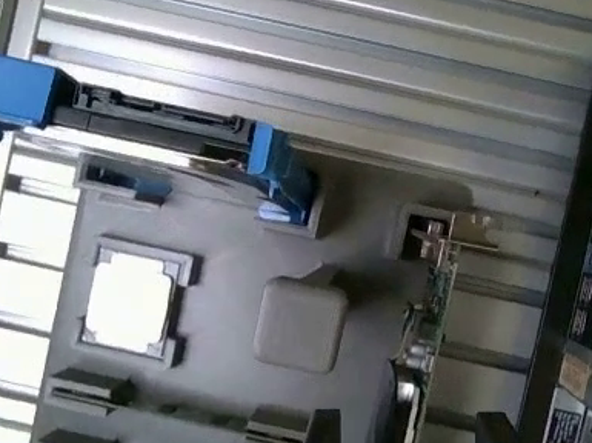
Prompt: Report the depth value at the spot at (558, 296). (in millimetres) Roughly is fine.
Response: 317

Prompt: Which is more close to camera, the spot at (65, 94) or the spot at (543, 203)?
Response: spot at (65, 94)

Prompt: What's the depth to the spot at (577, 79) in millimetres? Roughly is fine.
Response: 334

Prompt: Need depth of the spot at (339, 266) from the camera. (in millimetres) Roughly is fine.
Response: 347

